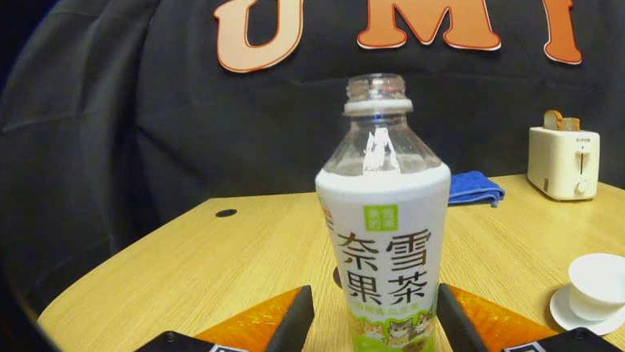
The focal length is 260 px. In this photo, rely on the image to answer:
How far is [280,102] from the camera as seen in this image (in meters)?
0.62

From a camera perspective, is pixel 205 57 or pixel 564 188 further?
pixel 205 57

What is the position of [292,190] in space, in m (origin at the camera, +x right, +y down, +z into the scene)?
(-0.056, 0.043, 0.697)

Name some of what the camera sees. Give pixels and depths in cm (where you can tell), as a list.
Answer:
- uncapped water bottle (384,257)
- open teacup (604,285)
- tabletop (210,265): 38.3 cm

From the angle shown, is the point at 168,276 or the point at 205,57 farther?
the point at 205,57

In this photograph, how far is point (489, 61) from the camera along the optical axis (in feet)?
1.51

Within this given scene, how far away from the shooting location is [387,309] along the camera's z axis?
0.349 feet

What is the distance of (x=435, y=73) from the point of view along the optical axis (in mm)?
513

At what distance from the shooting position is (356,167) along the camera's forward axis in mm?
98

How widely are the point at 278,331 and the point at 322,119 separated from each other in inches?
22.21

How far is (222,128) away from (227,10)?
1.295 ft

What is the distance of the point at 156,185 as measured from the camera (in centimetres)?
79.6

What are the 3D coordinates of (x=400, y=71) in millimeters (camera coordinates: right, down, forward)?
(192, -281, 531)

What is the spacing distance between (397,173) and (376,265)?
1.79 inches

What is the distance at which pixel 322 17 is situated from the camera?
51.8cm

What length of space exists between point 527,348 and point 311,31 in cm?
68.4

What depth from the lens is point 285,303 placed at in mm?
126

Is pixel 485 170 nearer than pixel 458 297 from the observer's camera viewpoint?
No
